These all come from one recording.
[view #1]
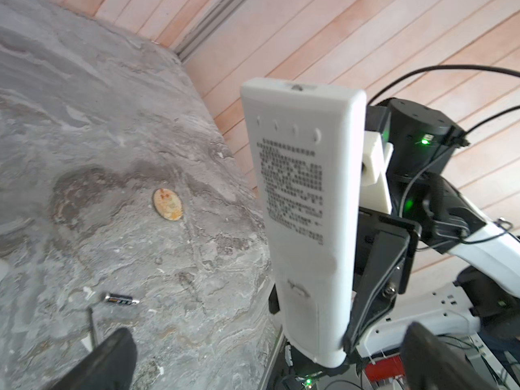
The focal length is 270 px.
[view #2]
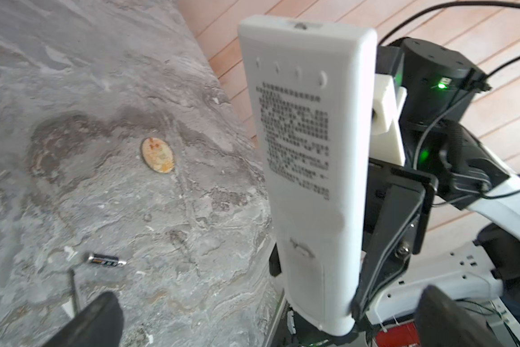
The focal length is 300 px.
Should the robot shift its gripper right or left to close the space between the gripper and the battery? Left
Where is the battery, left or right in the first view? Left
